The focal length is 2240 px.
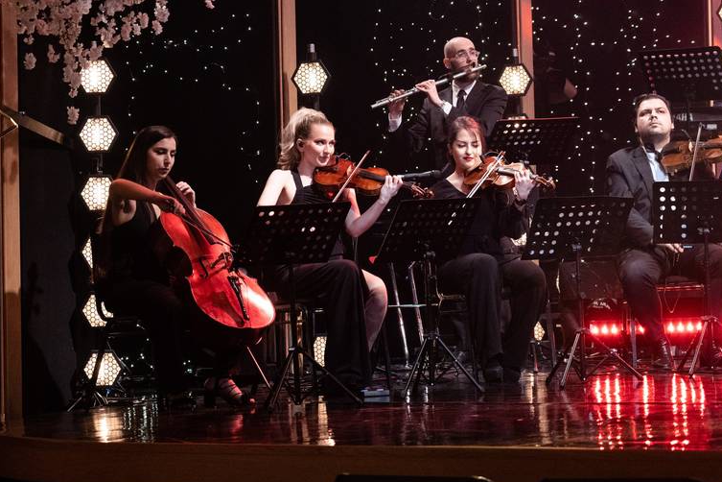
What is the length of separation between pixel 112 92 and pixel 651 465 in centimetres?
804

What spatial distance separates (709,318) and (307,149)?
217 cm

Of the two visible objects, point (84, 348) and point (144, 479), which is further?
point (84, 348)

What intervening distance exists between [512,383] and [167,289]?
203 cm

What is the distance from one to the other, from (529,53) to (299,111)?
602 centimetres

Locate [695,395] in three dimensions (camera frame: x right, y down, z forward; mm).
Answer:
(1329, 611, 8908)

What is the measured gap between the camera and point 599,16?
56.3ft

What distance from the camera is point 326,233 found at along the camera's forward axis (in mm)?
9132

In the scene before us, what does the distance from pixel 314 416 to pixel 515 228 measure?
3392mm

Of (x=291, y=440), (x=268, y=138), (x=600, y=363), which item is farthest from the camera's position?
(x=268, y=138)

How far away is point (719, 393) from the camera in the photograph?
8971mm

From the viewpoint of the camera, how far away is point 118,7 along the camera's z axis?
879cm

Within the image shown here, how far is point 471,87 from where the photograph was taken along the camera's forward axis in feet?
45.6

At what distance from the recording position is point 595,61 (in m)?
16.9

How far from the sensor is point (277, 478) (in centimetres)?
660

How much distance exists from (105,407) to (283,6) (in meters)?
4.22

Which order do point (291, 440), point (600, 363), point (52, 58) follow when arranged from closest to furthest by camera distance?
point (291, 440), point (52, 58), point (600, 363)

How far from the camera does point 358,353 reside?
9.90 meters

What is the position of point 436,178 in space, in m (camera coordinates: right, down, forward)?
(0.42, -0.35, 12.49)

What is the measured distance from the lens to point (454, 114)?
1360 centimetres

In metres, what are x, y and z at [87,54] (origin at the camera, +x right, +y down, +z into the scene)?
(-1.14, -0.78, 9.35)

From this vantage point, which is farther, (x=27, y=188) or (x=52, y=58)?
(x=27, y=188)
